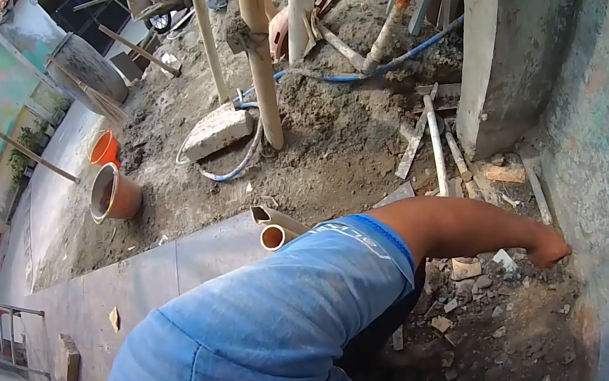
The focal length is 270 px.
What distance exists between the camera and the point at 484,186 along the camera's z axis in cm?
68.9

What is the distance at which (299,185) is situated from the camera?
933 mm

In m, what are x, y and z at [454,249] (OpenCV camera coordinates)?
(0.164, 0.067, 0.264)

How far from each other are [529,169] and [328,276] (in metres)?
0.762

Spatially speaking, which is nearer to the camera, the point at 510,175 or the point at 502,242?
the point at 502,242

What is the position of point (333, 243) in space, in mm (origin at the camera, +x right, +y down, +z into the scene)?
(22, 40, 204)

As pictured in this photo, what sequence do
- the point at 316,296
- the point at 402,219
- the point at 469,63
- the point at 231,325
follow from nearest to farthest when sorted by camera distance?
the point at 231,325
the point at 316,296
the point at 402,219
the point at 469,63

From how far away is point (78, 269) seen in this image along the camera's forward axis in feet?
3.998

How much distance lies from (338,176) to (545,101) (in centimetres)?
68.5

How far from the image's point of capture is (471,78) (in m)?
0.511

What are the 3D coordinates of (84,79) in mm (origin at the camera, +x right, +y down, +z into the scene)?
(-2050, -991, 1765)

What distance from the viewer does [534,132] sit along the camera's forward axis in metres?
0.559

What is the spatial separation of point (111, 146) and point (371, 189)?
1673 millimetres

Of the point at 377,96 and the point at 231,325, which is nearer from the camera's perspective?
the point at 231,325

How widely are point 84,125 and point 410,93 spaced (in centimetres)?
432.4

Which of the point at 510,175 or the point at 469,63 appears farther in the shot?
the point at 510,175

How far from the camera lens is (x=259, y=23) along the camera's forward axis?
1.774 feet

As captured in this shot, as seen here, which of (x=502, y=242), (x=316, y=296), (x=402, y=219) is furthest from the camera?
(x=502, y=242)

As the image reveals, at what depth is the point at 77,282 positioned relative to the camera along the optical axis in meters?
1.140

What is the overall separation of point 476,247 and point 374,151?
614 millimetres

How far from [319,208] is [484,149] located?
54.3 cm

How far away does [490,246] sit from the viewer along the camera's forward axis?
0.279 metres

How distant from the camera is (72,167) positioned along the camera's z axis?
2285 millimetres
